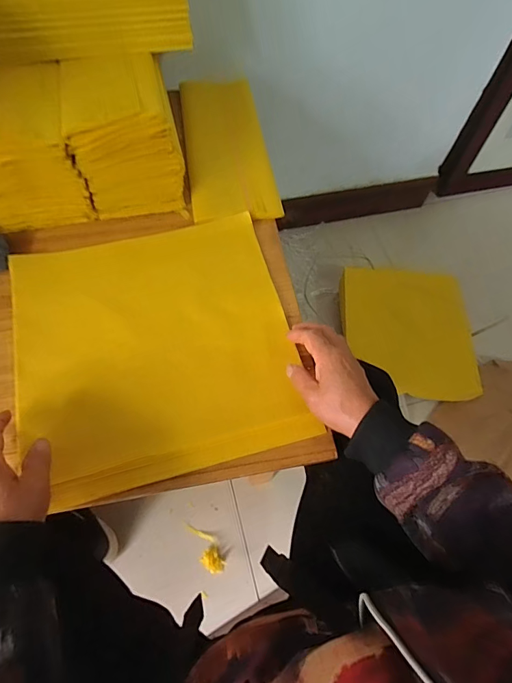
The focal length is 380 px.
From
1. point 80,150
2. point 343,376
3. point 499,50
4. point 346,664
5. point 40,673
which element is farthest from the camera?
point 499,50

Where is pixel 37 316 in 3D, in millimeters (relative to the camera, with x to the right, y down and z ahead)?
(-260, -30, 459)

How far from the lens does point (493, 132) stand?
3.425 feet

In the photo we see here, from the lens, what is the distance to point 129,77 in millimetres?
483

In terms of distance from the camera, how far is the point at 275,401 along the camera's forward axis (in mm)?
437

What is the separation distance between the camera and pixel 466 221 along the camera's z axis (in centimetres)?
134.2

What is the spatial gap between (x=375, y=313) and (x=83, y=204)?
73.9cm

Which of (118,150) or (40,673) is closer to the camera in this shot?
(40,673)

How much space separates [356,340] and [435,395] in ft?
0.781

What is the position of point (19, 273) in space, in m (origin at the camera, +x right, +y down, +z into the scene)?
(-0.295, -0.085, 0.480)

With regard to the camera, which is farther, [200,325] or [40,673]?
[200,325]

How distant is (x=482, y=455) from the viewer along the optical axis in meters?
0.856

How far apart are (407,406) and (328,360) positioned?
24.51 inches

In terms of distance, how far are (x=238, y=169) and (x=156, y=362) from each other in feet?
1.069

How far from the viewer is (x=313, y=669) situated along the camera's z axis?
25.1 cm

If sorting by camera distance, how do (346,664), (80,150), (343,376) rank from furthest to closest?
(80,150) > (343,376) > (346,664)

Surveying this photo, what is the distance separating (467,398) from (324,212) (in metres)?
0.627

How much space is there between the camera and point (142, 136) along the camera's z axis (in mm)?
452

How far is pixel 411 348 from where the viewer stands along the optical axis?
96.4 cm

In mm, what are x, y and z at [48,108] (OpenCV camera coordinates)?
(-246, -277, 456)

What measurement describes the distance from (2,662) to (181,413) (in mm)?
231

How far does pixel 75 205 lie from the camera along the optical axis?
1.663ft

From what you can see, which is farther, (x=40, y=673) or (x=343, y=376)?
(x=343, y=376)
